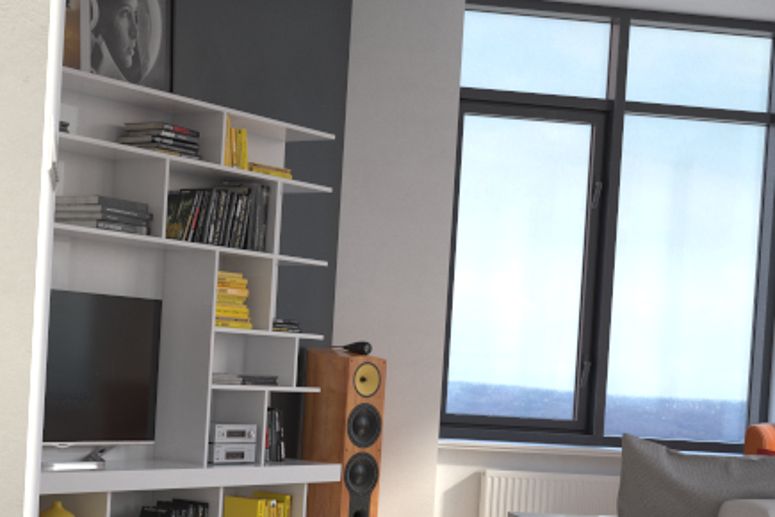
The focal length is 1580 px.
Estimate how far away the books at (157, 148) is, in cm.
676.8
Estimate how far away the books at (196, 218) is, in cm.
693.7
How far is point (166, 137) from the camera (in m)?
6.754
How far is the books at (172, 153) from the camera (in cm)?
676.8
